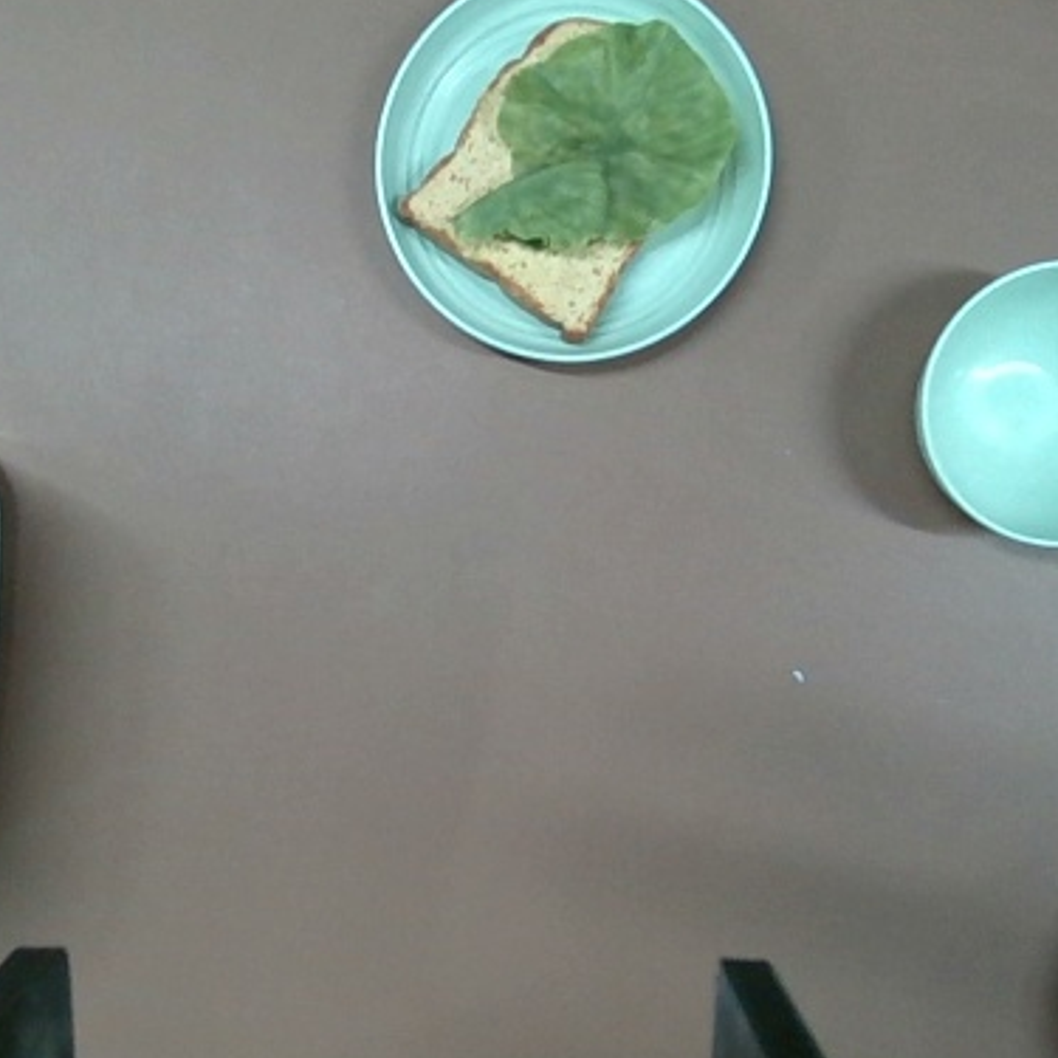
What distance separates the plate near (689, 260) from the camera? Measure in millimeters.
The depth is 565 millimeters.
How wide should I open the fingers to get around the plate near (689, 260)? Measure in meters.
It's about 0.202 meters across.
